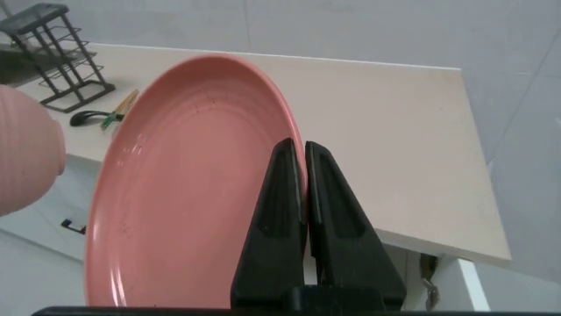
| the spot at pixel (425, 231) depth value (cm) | 39.4 |
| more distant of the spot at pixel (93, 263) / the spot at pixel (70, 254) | spot at pixel (70, 254) |
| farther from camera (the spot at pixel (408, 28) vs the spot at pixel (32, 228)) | spot at pixel (32, 228) |
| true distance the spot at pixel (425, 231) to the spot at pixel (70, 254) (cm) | 133.8 |
